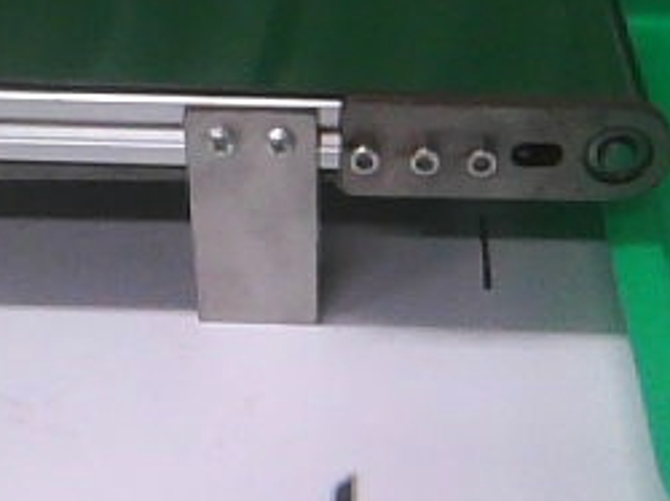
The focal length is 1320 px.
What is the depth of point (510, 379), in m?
0.345
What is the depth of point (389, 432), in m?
0.330
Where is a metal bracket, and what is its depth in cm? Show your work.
Location: (250, 156)
Edge pixels: (191, 215), (317, 215)
Span in the image = 317 - 191 = 126 px
Real span ≈ 3.3 cm
Distance = focal length * real span / span in the image = 1320 * 3.3 / 126 = 34.6 cm
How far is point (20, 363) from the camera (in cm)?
35.2
